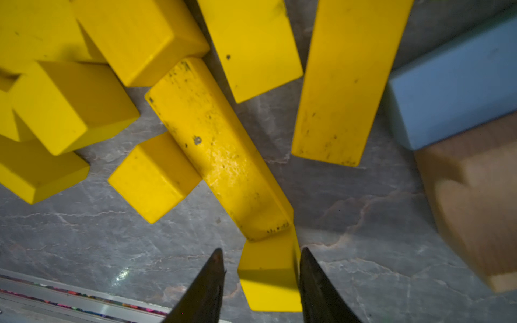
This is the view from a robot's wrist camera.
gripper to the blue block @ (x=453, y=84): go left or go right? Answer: right
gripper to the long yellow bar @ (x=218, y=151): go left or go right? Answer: left
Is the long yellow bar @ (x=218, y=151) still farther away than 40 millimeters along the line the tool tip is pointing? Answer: No.
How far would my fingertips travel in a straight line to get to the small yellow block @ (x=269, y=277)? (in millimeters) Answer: 10
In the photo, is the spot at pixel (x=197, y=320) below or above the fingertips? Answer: Below.
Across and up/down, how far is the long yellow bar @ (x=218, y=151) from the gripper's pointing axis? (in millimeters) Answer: 21 left, 51 up
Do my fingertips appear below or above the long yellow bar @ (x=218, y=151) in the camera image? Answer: Below.
